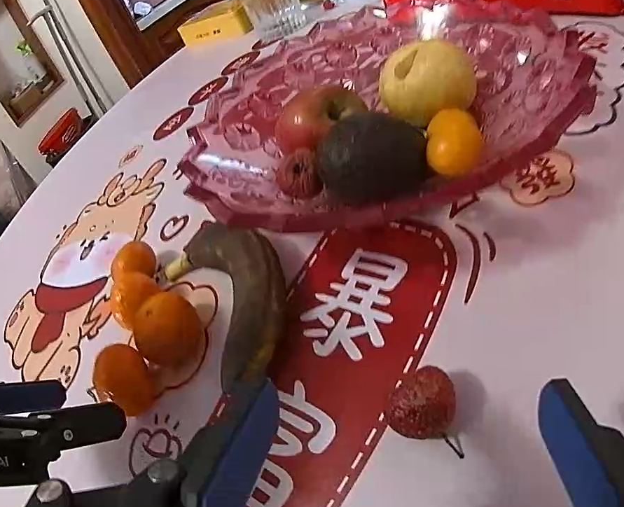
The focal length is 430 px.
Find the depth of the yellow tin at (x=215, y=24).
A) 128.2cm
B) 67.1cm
B
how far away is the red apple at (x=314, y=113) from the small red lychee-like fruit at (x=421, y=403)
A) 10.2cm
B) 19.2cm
B
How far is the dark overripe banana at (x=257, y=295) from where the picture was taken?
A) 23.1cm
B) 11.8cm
A
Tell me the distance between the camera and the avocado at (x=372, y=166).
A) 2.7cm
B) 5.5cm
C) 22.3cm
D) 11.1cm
C
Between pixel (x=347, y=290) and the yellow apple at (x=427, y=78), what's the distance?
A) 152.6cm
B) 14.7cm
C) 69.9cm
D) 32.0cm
B
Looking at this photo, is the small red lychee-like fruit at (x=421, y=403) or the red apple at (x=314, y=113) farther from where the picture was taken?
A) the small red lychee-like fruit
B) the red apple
B
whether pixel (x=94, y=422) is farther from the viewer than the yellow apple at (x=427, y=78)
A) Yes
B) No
B
